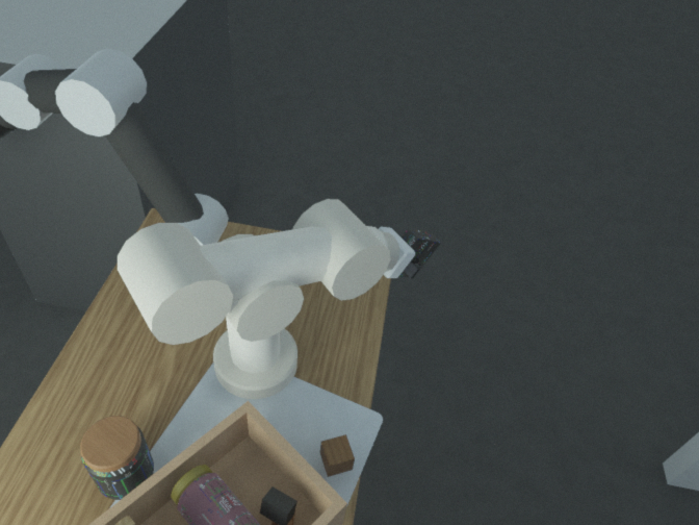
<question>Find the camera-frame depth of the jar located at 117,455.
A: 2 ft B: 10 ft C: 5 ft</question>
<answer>A</answer>
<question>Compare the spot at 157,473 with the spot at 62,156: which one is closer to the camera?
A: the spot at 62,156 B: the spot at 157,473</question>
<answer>B</answer>
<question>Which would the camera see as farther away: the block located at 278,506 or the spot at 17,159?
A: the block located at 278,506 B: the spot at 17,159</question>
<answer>B</answer>
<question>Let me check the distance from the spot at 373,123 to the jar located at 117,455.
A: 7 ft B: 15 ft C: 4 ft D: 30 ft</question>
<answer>A</answer>
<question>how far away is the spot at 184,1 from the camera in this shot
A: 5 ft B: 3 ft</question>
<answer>A</answer>
